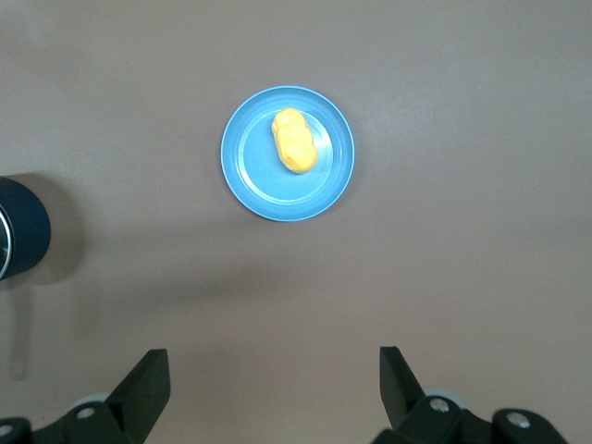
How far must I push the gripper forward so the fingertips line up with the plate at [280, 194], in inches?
15.7 in
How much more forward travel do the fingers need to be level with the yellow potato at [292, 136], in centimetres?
35.6 cm
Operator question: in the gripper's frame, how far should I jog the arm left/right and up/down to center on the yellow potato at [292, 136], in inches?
0.3 in right; 5.6 in up
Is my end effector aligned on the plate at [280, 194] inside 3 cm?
No
